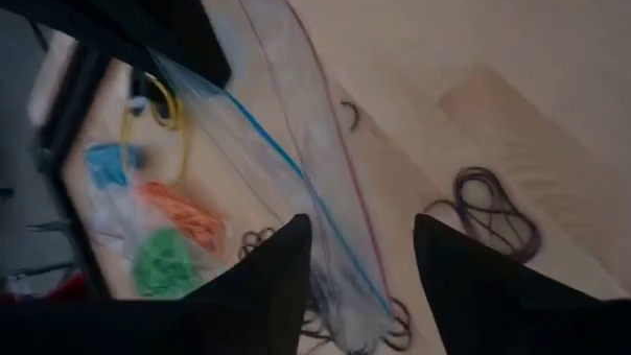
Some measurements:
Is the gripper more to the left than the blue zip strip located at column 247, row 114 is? no
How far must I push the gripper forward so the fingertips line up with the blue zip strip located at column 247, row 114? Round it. Roughly 26cm.
